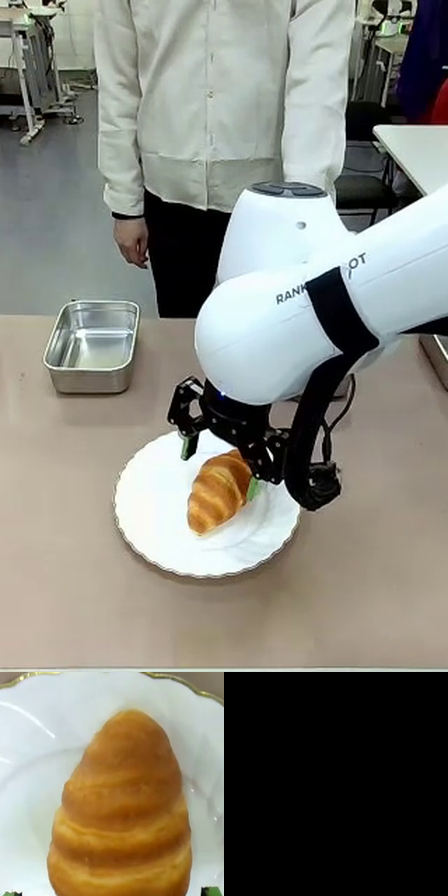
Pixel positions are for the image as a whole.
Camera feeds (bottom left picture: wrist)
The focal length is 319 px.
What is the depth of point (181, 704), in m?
0.12
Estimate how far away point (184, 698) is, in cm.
12.0
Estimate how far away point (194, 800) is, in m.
0.15
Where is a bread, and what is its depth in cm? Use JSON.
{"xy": [120, 830], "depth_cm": 12.2}
